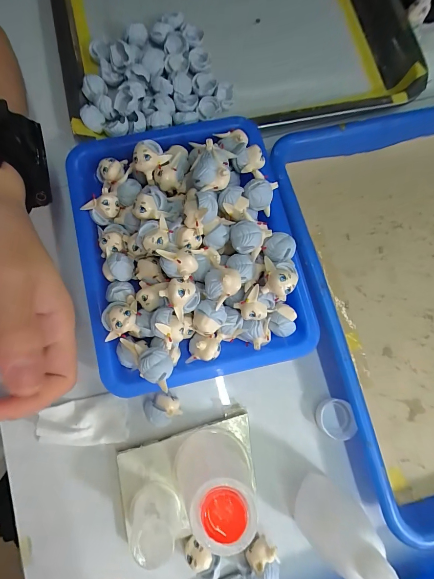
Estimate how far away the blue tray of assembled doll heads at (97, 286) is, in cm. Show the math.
Edges: (164, 128), (214, 377)
Physical size ≈ 20.8 cm
Apparent size = √((214 - 164)² + (377 - 128)²) = 254 px
Focal length ≈ 280 px
Distance from the camera = focal length · physical size / apparent size = 280 · 20.8 / 254 = 22.9 cm
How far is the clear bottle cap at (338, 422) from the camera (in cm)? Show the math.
Edges: (335, 398), (335, 440)
Physical size ≈ 3.4 cm
Apparent size = 440 - 398 = 42 px
Distance from the camera = focal length · physical size / apparent size = 280 · 3.4 / 42 = 22.7 cm
